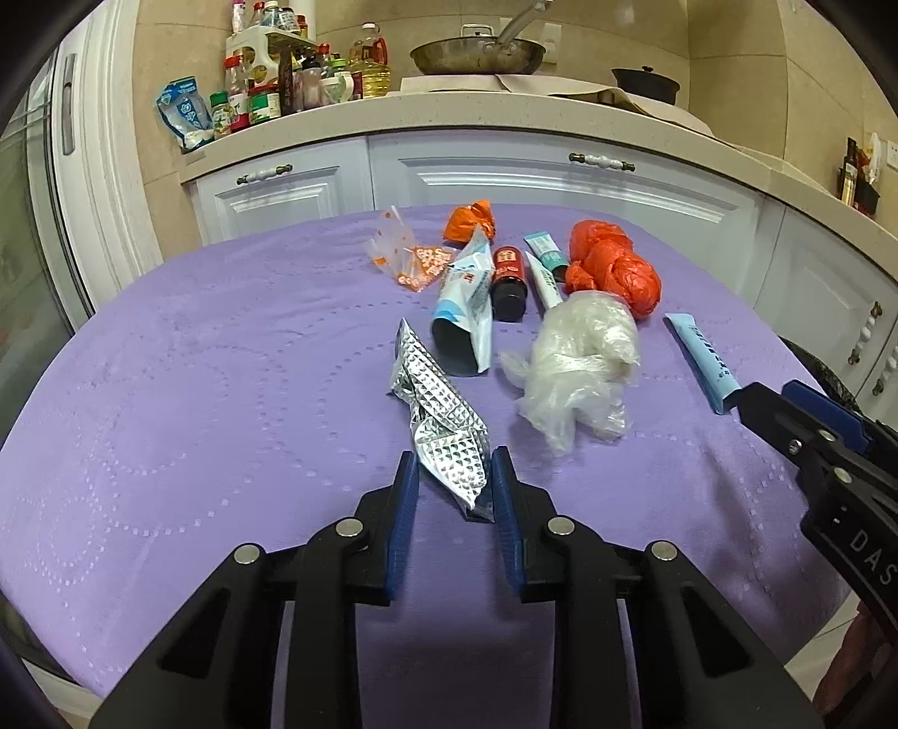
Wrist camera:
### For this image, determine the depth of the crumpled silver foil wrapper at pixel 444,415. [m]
Roughly 0.129 m from the viewpoint.

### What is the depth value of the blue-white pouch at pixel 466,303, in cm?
I'd say 17.1 cm.

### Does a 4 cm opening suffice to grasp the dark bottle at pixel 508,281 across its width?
Yes.

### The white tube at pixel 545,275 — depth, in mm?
The depth is 220 mm.

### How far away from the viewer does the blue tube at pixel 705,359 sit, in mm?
159 mm, roughly.

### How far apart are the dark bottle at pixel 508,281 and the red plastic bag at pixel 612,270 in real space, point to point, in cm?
6.7 cm or so.

